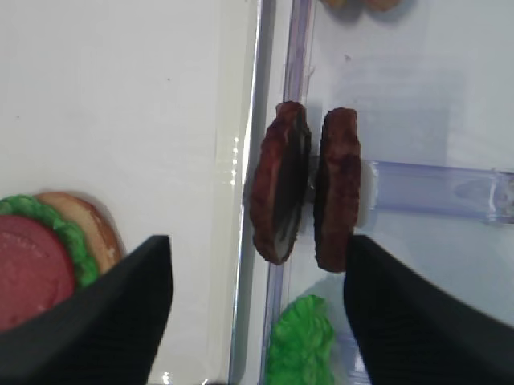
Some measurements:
- jaw tips to the outer patty at (336, 188) forward along the gripper's axis: 2.3 inches.
- L/R of the outer patty at (336, 188) w.r.t. gripper: Right.
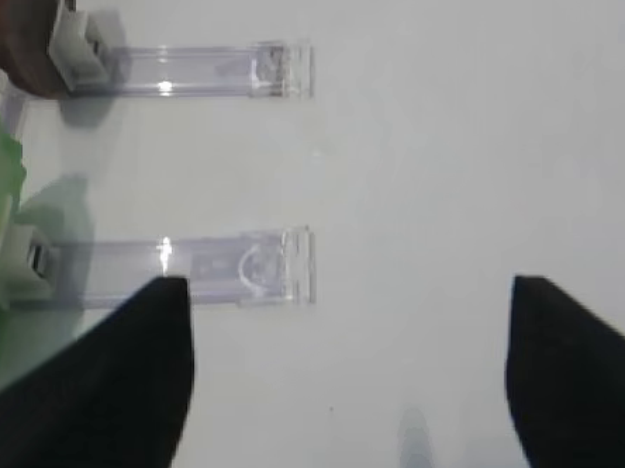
- jaw tips to the patty at (20, 6) forward along the gripper's axis: 9.4 inches.
- L/R of the patty at (20, 6) w.r.t. gripper: Left.
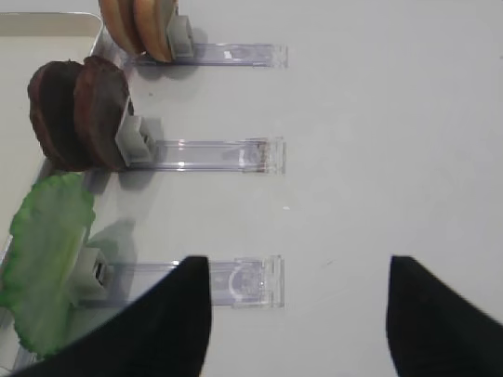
- jaw tips to the lettuce at (46, 253) forward along the gripper's axis: 5.4 inches.
- L/R of the lettuce at (46, 253) w.r.t. gripper: Left.
